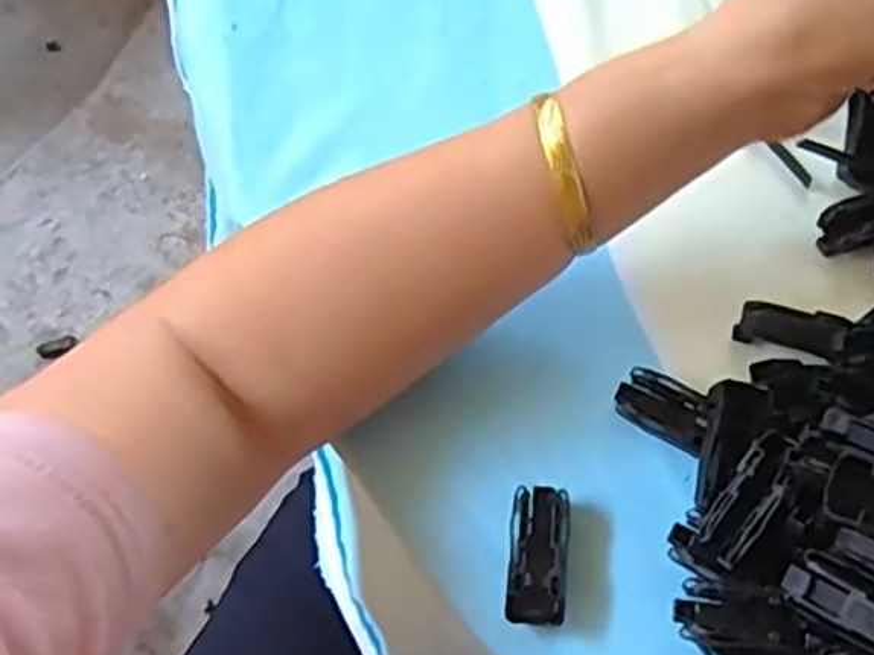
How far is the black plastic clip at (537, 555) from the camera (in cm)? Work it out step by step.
Endpoints: (544, 486), (534, 626)
Real size ≈ 5.0 cm
Apparent size = √((544 - 534)² + (626 - 486)²) = 140 px
Focal length ≈ 910 px
Distance from the camera = focal length × real size / apparent size = 910 × 5.0 / 140 = 32.5 cm
